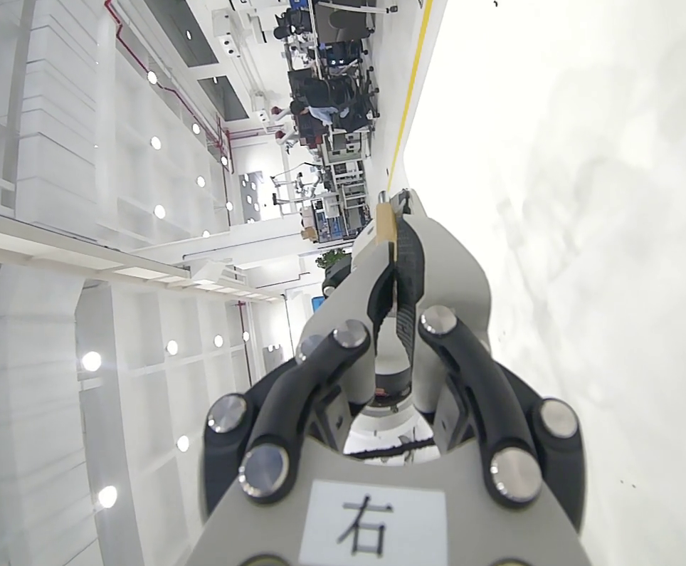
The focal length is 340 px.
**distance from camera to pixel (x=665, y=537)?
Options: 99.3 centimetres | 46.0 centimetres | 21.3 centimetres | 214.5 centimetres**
21.3 centimetres

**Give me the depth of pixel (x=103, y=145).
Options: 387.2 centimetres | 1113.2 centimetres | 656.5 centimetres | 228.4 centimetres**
387.2 centimetres

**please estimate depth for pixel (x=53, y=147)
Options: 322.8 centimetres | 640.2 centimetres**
322.8 centimetres

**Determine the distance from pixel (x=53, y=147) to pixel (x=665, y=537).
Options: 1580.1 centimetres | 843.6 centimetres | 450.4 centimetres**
450.4 centimetres

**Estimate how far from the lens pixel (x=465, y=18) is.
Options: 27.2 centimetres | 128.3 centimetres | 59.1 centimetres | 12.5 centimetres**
27.2 centimetres

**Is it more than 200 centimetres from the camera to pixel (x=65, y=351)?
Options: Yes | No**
Yes

